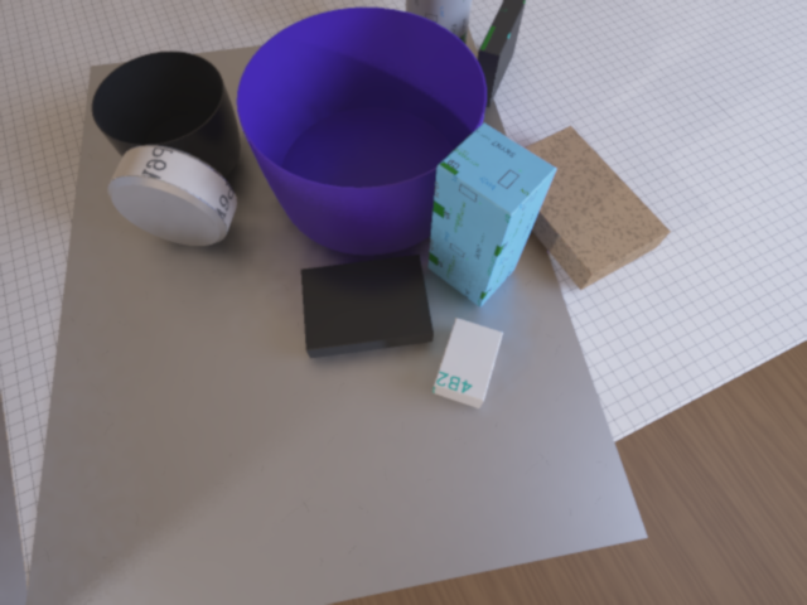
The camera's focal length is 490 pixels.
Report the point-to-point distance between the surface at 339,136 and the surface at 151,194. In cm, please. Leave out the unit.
17.9
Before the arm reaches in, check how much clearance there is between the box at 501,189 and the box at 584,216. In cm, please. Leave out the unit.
3.5
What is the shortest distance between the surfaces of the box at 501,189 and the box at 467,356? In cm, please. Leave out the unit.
2.3
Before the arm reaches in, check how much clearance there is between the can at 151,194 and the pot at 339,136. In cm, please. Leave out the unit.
2.6
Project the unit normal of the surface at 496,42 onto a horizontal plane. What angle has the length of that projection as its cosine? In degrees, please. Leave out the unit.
89
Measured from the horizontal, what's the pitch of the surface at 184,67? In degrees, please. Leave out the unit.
89
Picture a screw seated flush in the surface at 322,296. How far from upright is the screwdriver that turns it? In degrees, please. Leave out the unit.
0
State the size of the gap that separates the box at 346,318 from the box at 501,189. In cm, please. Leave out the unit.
0.7
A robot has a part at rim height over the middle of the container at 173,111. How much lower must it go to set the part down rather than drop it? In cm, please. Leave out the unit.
6.2
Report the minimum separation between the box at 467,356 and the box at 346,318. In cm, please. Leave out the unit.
1.2
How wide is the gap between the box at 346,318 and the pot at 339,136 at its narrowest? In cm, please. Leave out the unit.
1.2
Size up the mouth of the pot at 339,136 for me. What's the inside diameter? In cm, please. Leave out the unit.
17.5
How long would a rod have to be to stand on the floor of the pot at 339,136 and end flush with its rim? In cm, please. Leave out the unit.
9.4
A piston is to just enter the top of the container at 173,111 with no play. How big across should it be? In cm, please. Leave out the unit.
10.1
